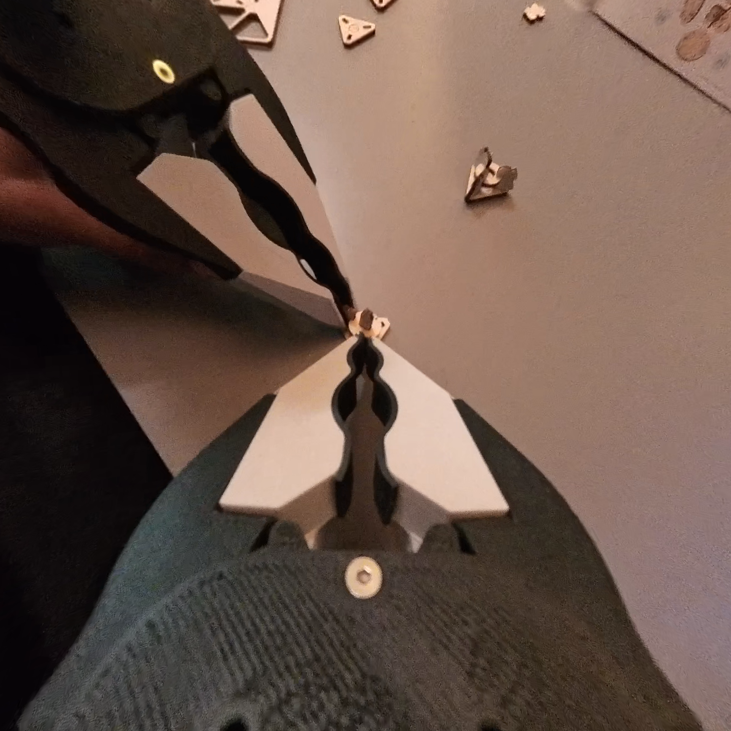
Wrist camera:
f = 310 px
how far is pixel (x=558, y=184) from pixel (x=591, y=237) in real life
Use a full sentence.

Going straight from pixel (x=591, y=237) to pixel (x=558, y=184) covers 1.7 in.

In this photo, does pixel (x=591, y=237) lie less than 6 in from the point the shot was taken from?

no

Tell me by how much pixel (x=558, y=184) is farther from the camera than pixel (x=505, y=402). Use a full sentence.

Pixel (x=558, y=184) sits deeper in the scene than pixel (x=505, y=402), by 1.5 in.

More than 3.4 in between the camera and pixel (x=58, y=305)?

yes

